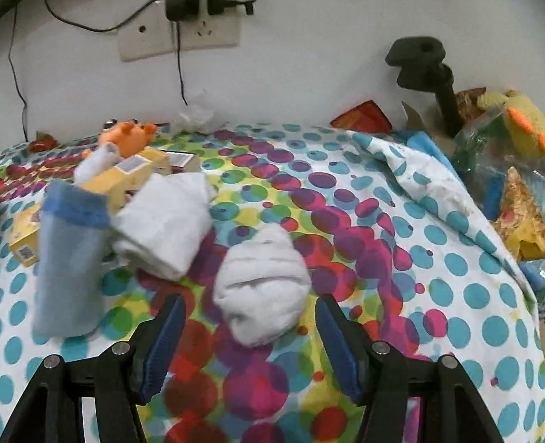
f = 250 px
Q: As seen in the photo, which lies farther from the camera: point (298, 170) or point (388, 311)?
A: Point (298, 170), I'd say.
Q: How far off is the desk @ (436, 324) from whoever took this picture, in centimeters? No need to be exact.
A: The depth is 13cm.
Q: How much distance separates the camera from the rolled white sock @ (261, 285), in centimeters? No need to be exact.
A: Looks like 12cm.
Q: Is it the case that point (115, 168) is closer to the camera than point (382, 351)? Yes or no?
A: No
Q: How far from the camera would you say point (323, 229) is, in centimeters? No need to be exact.
A: I'd estimate 19cm.
Q: What's the range from the camera to point (52, 122), in centimeters? No need to be exact.
A: Point (52, 122) sits about 30cm away.
